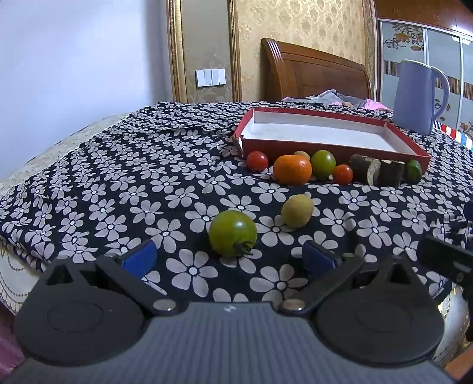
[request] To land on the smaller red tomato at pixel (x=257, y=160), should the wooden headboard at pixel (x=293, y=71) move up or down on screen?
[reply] down
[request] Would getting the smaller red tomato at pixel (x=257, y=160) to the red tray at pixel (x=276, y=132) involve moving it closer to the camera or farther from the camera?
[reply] farther
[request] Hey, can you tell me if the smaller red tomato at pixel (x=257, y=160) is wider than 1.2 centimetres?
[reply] yes
